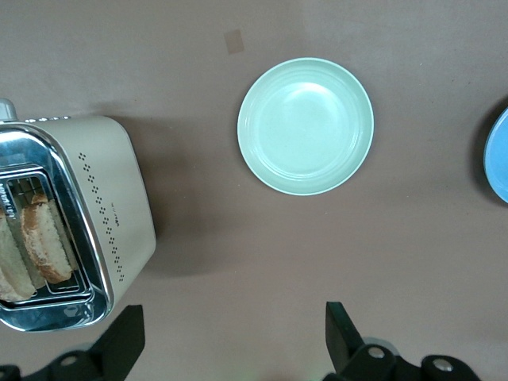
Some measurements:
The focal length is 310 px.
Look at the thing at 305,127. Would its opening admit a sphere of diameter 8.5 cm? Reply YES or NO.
YES
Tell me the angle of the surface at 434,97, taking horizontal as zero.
0°
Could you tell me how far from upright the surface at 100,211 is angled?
3°
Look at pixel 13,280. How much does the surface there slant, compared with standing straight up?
7°
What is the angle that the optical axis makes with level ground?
73°
